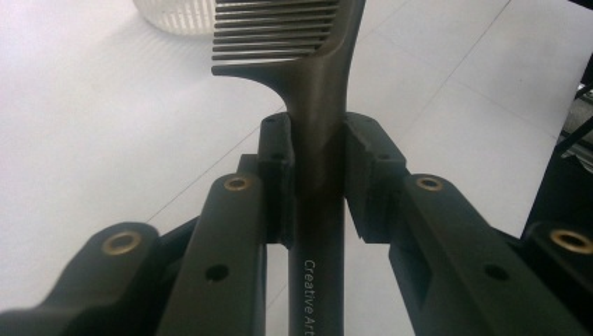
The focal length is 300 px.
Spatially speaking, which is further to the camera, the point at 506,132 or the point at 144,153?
the point at 506,132

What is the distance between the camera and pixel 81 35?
270 millimetres

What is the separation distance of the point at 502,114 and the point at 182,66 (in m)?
0.294

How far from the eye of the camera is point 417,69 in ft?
0.976

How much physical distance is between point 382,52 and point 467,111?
9.9 centimetres

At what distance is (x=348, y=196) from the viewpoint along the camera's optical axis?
97mm

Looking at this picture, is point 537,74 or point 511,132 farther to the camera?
point 537,74

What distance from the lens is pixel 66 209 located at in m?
0.192

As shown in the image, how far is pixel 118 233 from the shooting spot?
63 mm

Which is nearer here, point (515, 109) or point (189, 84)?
point (189, 84)

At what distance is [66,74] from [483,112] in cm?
36.2

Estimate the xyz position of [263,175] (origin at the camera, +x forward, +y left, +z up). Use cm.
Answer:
(8.0, 0.9, -0.2)

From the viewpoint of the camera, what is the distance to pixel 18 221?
185mm

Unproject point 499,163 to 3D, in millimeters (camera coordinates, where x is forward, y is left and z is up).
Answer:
(249, -168, 4)

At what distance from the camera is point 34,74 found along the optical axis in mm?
243

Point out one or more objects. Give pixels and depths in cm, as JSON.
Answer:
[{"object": "teeth", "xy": [273, 34], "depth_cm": 9.2}, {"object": "comb handle", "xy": [318, 210], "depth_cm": 9.8}]

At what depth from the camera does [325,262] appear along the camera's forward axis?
0.098m

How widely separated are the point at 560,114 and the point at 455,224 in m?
0.319
